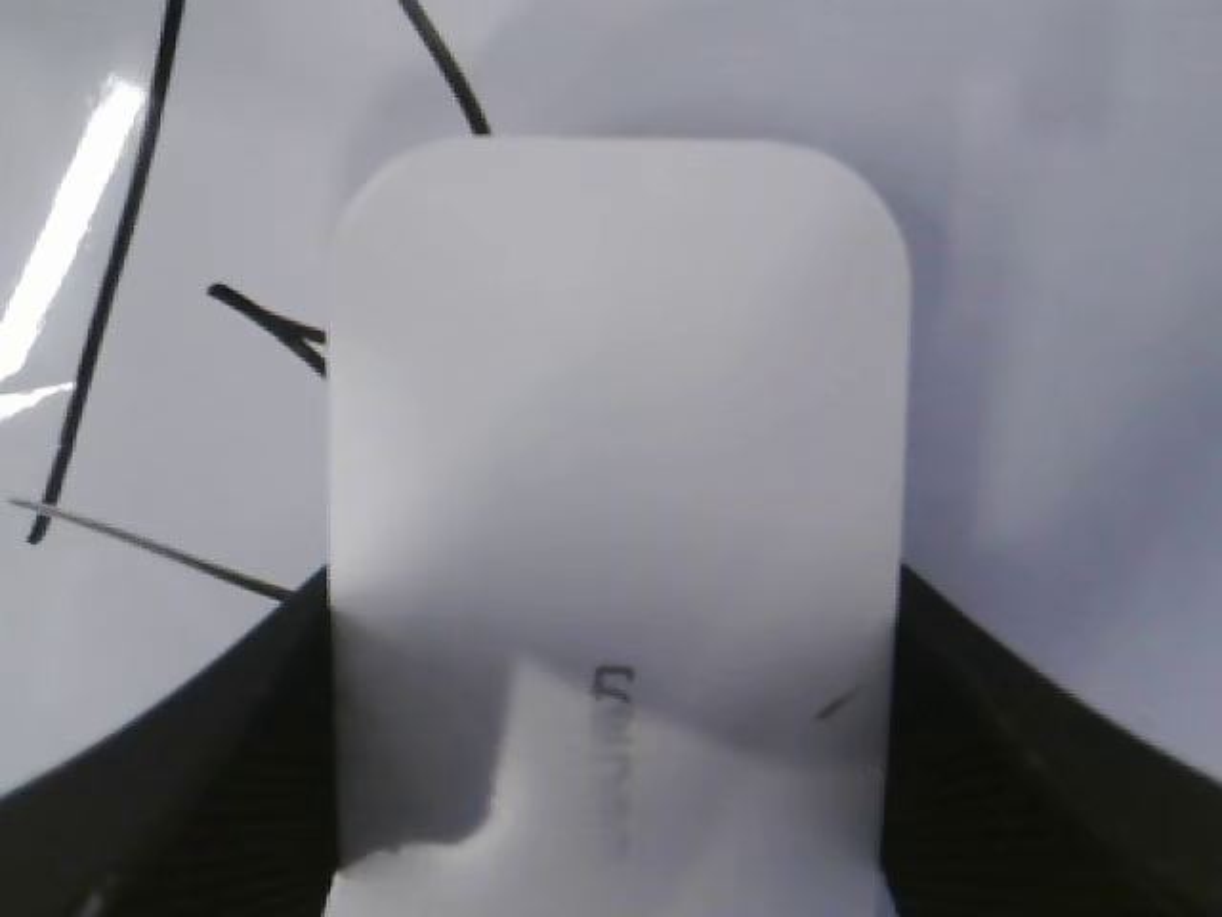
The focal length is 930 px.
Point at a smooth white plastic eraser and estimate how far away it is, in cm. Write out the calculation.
Pixel: (617, 358)
Edges: (331, 528), (900, 528)
Apparent span = 900 - 331 = 569 px
True span ≈ 6.2 cm
Depth = focal length × true span / apparent span = 930 × 6.2 / 569 = 10.1 cm
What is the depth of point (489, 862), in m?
0.102
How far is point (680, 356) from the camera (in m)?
0.099
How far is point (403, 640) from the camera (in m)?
0.102
